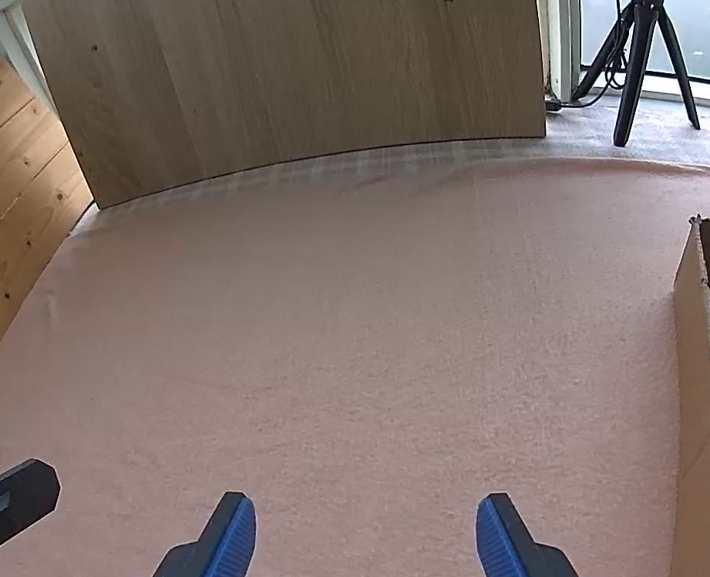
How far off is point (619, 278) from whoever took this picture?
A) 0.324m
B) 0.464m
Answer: A) 0.324m
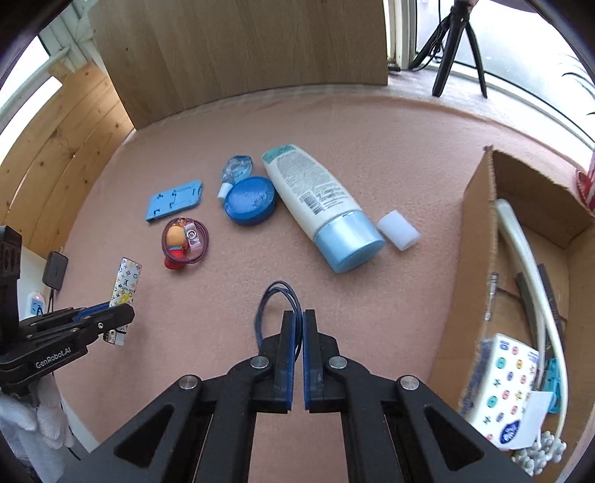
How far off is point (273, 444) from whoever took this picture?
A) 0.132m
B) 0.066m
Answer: A) 0.132m
